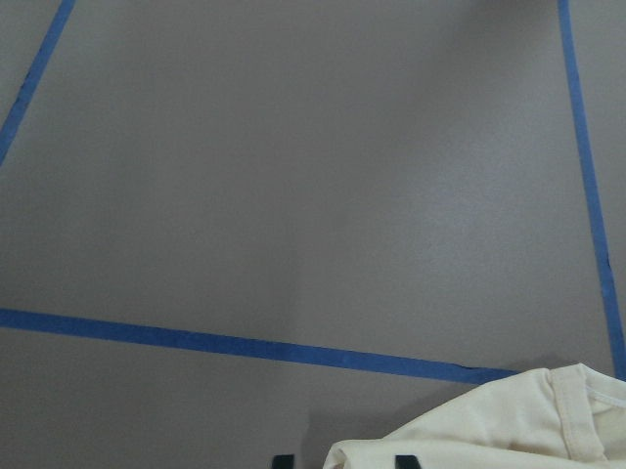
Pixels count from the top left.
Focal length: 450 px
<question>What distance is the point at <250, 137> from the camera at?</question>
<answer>approximately 0.311 m</answer>
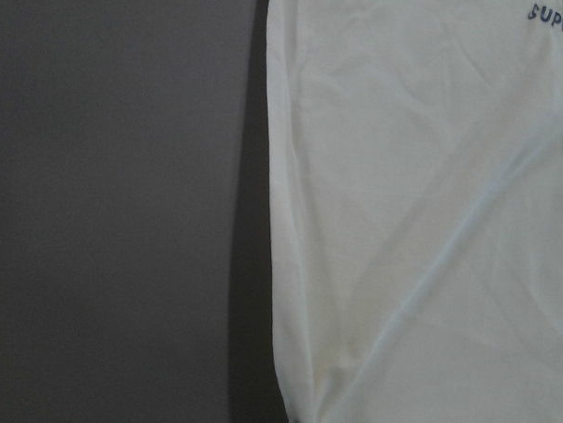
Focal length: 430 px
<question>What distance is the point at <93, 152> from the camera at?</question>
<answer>approximately 0.177 m</answer>
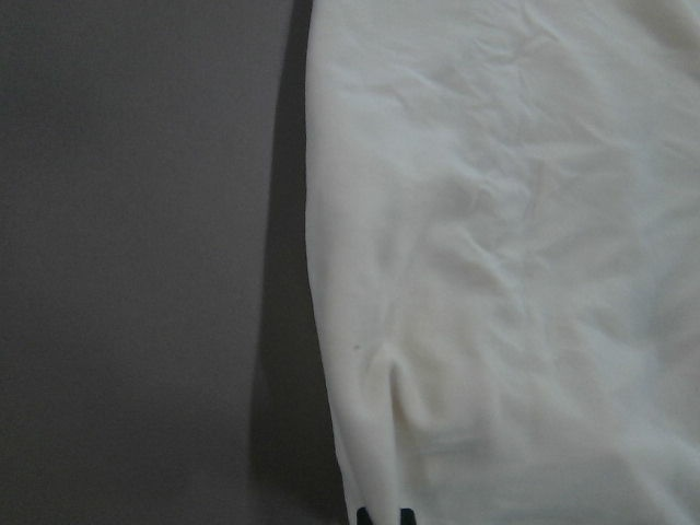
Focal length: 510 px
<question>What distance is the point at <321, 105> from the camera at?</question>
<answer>approximately 0.175 m</answer>
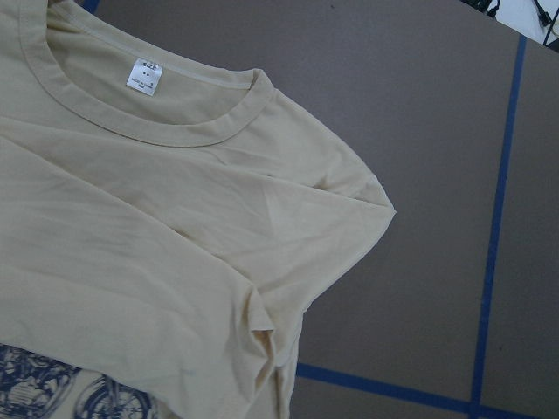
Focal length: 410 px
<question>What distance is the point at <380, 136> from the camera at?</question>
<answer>approximately 0.368 m</answer>
